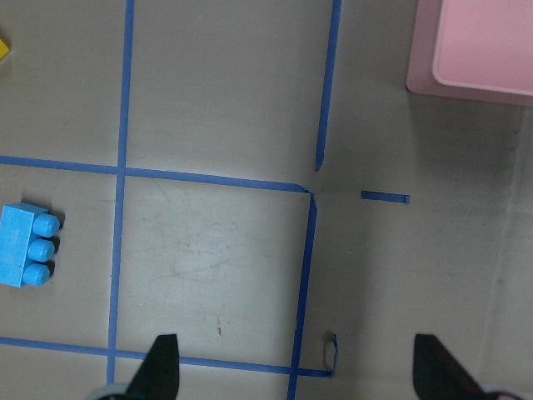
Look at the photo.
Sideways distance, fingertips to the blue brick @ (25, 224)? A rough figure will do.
Should be 300 millimeters to the left.

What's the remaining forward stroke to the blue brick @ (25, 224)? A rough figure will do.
About 292 millimeters, forward only.

